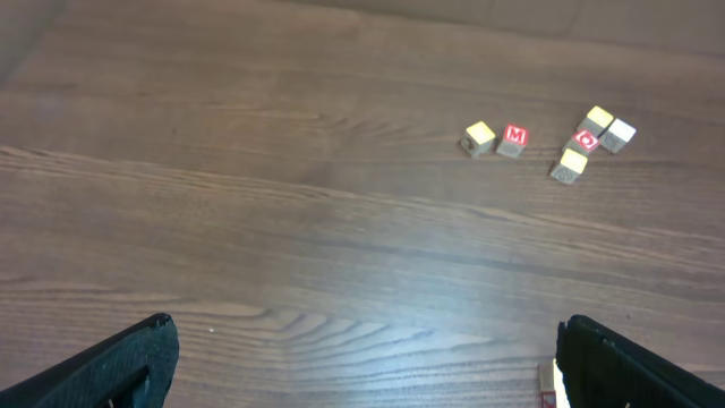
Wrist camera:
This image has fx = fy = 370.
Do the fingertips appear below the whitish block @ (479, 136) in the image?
Yes
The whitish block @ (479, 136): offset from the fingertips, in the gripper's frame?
Right: 0.155 m, down: 0.063 m, forward: 0.412 m
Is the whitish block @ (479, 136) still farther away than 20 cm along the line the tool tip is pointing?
Yes
